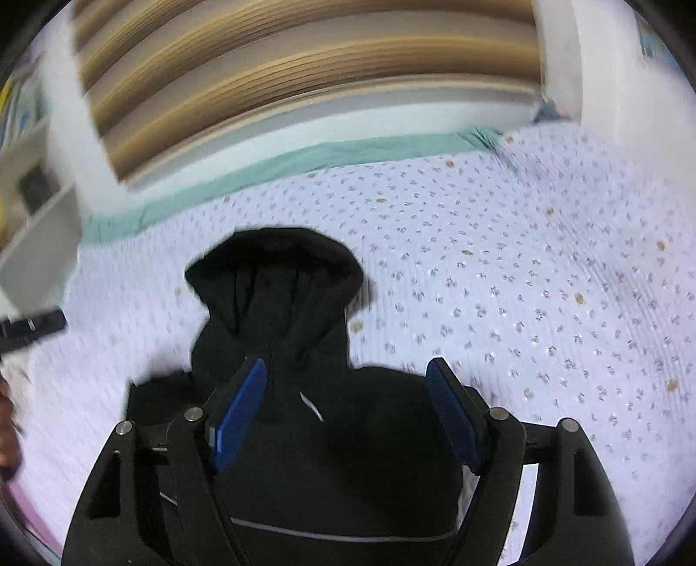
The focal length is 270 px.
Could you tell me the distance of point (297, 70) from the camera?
1.525 ft

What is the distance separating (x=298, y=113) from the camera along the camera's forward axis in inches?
22.46

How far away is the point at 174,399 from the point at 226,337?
4.59 inches

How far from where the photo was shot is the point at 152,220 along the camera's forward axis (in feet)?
2.278

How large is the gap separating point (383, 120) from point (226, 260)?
0.514 meters

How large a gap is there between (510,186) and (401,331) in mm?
386

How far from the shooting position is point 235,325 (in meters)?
0.346

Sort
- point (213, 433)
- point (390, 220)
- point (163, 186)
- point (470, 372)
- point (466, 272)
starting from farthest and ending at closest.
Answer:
point (163, 186) → point (390, 220) → point (466, 272) → point (470, 372) → point (213, 433)

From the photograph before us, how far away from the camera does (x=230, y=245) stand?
351 millimetres

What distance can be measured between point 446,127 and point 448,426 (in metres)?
0.714

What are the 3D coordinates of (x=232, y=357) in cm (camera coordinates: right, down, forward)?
(-14.8, 8.8, 32.0)

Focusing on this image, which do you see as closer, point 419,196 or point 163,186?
point 419,196

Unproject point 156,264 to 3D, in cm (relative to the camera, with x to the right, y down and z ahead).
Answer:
(-48.6, -6.4, 56.0)

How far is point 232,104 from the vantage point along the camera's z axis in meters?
0.518

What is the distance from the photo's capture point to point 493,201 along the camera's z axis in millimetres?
435

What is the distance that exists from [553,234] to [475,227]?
0.146 meters

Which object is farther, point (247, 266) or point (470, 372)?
point (247, 266)

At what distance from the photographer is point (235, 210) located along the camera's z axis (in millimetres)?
603

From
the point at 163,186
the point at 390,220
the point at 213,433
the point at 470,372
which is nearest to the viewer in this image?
the point at 213,433

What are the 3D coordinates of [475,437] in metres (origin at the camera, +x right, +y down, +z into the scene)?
(0.038, 0.043, 0.063)

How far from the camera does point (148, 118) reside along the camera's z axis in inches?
19.98

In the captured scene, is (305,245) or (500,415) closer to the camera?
(500,415)

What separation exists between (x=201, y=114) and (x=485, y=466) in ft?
2.700
